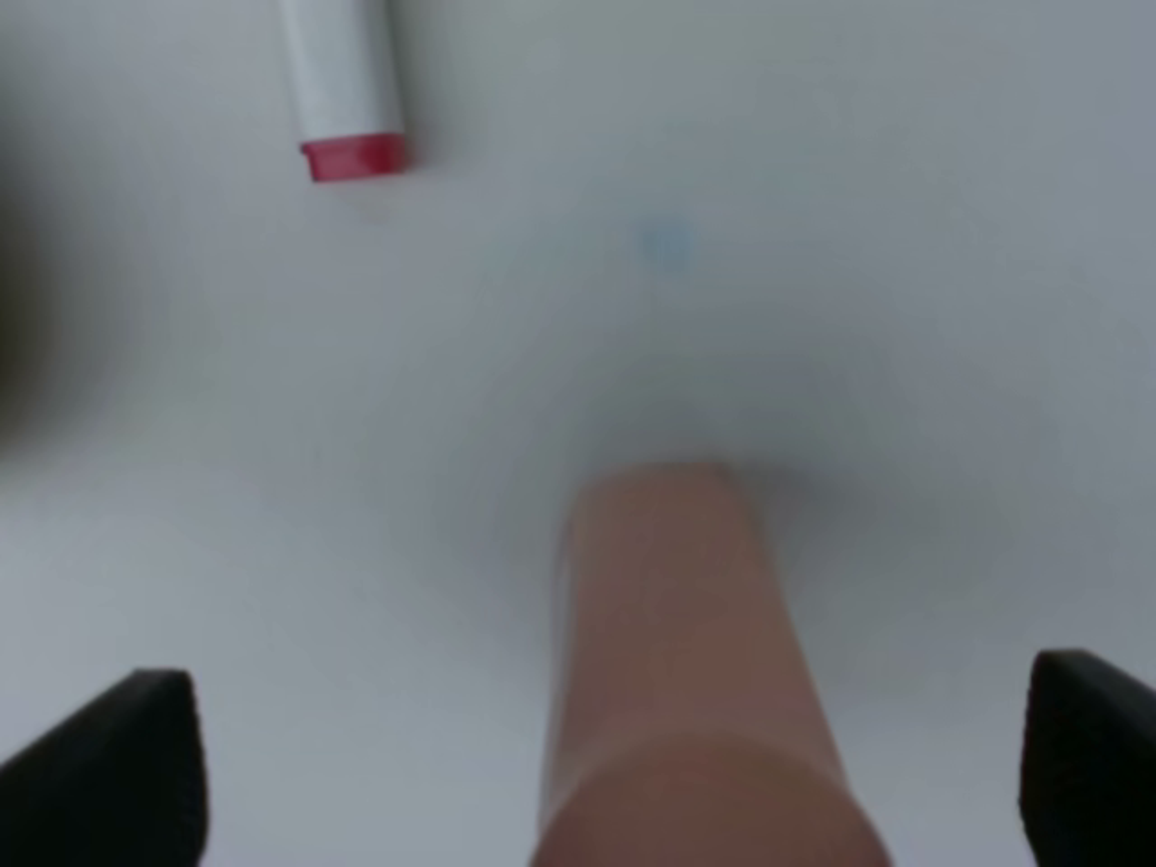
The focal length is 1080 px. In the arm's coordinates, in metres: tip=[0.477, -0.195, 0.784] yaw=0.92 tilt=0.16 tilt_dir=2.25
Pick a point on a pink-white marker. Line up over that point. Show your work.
Pink-white marker: pixel (338, 37)
Spot straight below the gripper: (591, 557)
Error right in the image ≈ -0.034 m
Error up in the image ≈ 0.076 m
Image right, in the arm's axes = (cos(yaw), sin(yaw)) = (cos(0.92), sin(0.92)) = (0.606, 0.796)
Image up, in the arm's axes = (-sin(yaw), cos(yaw)) = (-0.796, 0.606)
Move = error right × image right + error up × image up = -0.034 × (0.606, 0.796) + 0.076 × (-0.796, 0.606) = (-0.081, 0.019) m
Target = tip + move = (0.477, -0.195) + (-0.081, 0.019) = (0.396, -0.176) m
Length of the move = √((-0.081)² + 0.019²) = 0.083 m
Lined up before moving (within 0.02 m)? 0.083 ≥ 0.02, so no
